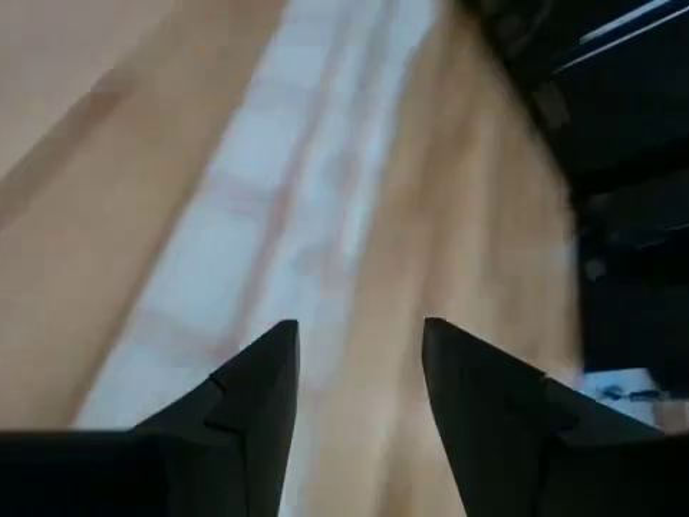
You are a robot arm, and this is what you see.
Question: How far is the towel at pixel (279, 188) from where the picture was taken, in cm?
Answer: 25.4 cm

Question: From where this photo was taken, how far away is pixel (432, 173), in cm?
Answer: 40.4 cm

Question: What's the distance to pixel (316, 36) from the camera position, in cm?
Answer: 32.4 cm

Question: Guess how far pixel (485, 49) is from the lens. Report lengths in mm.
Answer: 620 mm

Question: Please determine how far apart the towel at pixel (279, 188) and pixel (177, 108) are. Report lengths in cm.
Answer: 6.6 cm

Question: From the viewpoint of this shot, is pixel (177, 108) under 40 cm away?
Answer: yes

